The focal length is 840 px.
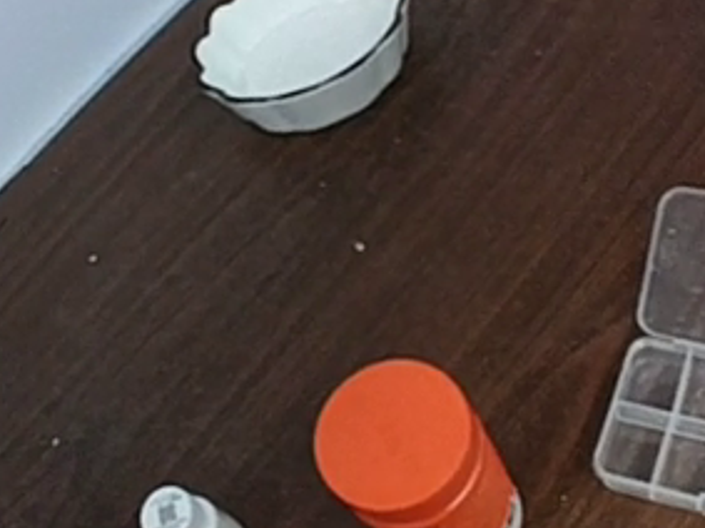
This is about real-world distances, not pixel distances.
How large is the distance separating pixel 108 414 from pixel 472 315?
203mm

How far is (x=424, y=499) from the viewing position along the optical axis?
0.801 feet

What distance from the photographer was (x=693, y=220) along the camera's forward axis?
36.3 centimetres

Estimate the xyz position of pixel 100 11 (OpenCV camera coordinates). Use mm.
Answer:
(-196, -198, 617)

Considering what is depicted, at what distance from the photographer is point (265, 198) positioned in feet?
1.599

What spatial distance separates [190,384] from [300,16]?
260 millimetres

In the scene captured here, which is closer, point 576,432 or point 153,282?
point 576,432

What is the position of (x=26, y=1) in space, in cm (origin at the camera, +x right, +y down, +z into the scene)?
(-24.1, -19.5, 56.9)

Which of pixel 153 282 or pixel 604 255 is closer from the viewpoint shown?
pixel 604 255

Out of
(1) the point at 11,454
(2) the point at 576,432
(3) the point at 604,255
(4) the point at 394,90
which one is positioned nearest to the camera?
(2) the point at 576,432

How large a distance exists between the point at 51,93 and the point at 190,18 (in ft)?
0.404

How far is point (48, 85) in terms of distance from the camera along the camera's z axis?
2.002 feet

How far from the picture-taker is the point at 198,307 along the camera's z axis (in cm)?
45.9

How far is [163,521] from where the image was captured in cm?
33.5

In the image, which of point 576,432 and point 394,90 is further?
point 394,90

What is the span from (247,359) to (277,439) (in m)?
0.051

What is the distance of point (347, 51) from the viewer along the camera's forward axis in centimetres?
52.2

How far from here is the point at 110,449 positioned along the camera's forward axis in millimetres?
426

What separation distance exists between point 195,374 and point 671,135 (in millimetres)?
280

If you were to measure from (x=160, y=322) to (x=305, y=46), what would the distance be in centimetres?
20.5

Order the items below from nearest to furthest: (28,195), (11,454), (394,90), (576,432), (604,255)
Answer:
1. (576,432)
2. (604,255)
3. (11,454)
4. (394,90)
5. (28,195)

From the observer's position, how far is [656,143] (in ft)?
1.357

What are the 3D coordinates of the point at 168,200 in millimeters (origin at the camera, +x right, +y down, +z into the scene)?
(-115, -40, 515)
